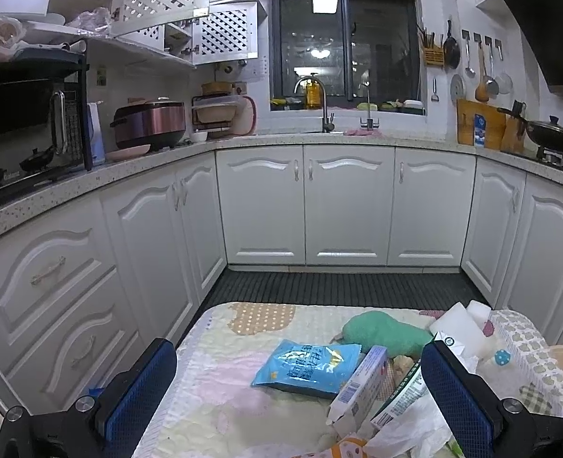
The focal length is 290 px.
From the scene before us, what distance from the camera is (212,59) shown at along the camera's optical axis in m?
1.495

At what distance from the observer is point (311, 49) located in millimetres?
1849

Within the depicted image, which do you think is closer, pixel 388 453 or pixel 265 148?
pixel 388 453

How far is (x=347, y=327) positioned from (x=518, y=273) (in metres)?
1.041

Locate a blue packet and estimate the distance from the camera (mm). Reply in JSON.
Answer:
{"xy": [305, 368], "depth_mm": 320}

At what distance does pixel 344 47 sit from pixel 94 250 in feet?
6.647

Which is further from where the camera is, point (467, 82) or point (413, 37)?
point (413, 37)

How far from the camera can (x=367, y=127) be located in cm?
173.5

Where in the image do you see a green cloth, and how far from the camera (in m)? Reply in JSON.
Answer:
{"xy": [386, 333], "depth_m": 0.340}

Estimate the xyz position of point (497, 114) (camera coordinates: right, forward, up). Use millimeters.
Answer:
(1298, 1338, 757)

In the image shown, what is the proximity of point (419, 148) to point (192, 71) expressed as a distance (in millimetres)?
1393

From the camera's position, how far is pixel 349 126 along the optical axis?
1771 millimetres

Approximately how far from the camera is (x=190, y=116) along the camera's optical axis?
1.762 meters

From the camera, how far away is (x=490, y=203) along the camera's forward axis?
1.152m

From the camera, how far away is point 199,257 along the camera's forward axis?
1.306 meters

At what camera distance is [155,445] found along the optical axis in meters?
0.231

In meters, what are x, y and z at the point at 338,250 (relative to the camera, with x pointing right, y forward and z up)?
(0.310, 1.575, -0.116)

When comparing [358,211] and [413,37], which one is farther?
[413,37]

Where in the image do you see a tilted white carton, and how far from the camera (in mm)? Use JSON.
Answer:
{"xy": [360, 393], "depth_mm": 252}

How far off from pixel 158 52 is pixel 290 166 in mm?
887
